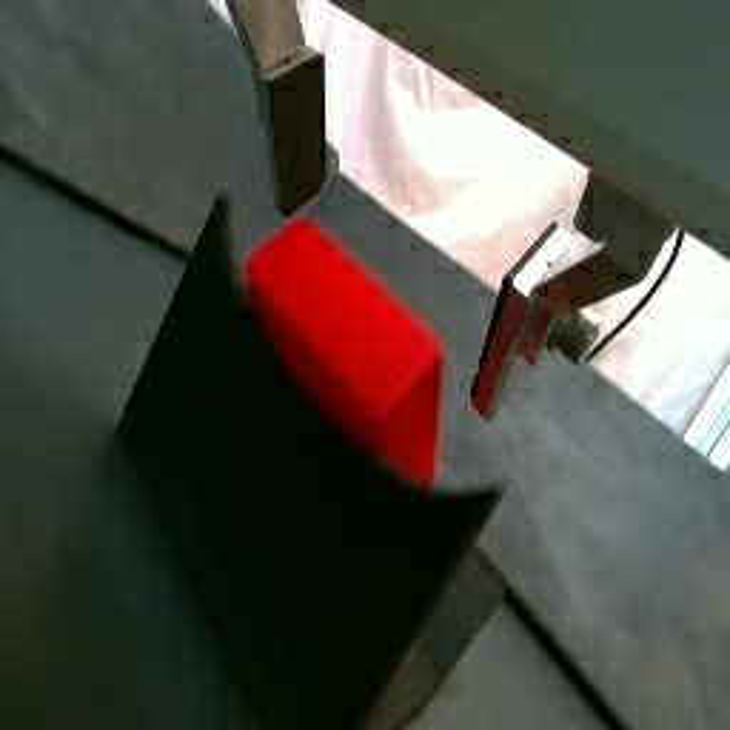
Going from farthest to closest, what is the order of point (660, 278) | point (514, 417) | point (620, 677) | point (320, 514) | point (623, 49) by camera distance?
point (660, 278)
point (514, 417)
point (620, 677)
point (320, 514)
point (623, 49)

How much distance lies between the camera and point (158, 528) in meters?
0.141

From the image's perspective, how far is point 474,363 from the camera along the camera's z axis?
409mm

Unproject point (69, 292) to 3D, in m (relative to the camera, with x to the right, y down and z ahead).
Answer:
(-0.139, -0.028, 0.215)

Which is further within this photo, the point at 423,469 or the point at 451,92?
the point at 451,92

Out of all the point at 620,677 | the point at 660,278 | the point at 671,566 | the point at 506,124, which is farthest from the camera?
the point at 506,124

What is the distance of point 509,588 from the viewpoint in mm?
296

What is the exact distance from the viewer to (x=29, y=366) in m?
0.156

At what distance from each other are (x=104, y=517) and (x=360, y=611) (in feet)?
0.262

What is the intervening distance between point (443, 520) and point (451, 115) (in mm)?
665

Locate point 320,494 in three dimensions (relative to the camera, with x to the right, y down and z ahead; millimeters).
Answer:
(-9, 24, 115)

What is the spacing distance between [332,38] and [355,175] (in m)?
0.205

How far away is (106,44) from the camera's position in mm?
339

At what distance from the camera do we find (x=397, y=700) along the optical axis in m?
0.143

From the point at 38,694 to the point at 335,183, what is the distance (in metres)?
0.541

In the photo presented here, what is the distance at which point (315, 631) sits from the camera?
0.364 feet

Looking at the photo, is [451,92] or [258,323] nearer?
[258,323]

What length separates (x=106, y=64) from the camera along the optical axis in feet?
1.108

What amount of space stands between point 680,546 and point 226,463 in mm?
332

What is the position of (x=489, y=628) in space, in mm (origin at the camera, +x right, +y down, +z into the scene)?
(75, 111, 251)

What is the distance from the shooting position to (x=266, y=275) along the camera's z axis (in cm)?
13.2

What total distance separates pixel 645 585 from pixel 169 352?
31.7 cm

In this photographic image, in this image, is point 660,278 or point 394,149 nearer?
point 660,278
